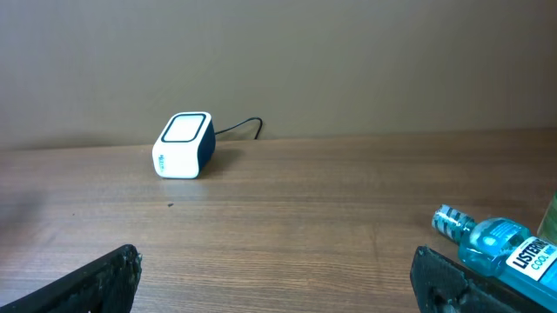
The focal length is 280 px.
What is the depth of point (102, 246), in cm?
37.4
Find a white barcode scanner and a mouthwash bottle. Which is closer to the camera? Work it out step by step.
White barcode scanner: pixel (184, 144), depth ≈ 49.3 cm
Mouthwash bottle: pixel (509, 256), depth ≈ 25.5 cm
Depths: 25.5 < 49.3
Answer: mouthwash bottle
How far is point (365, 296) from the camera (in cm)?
27.5
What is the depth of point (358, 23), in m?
0.513
